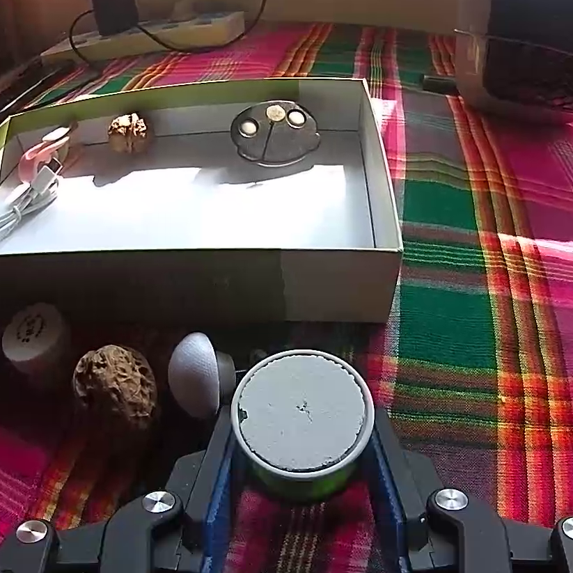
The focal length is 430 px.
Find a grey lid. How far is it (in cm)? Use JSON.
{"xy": [300, 410], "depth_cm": 10.0}
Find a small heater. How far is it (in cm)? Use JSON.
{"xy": [528, 34], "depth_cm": 21.5}
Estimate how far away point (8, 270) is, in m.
0.136
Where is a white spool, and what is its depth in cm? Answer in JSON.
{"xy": [34, 333], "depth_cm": 13.2}
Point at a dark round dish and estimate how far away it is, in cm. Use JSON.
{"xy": [276, 133], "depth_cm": 21.2}
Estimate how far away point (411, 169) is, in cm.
21.9
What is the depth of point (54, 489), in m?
0.115
